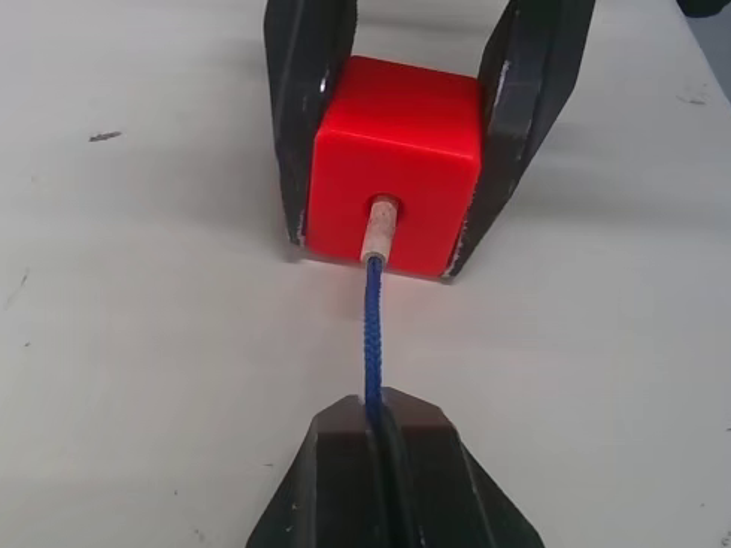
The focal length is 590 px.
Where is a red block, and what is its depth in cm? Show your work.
Pixel: (399, 133)
Edge pixels: (313, 150), (474, 181)
Size in the image = sqrt((474 - 313)^2 + (181 - 150)^2) = 164 px
Physical size: about 2.9 cm
Depth = focal length * physical size / size in the image = 590 * 2.9 / 164 = 10.4 cm
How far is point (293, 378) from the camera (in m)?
0.108
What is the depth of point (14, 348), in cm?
11.1
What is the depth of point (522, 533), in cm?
6.6
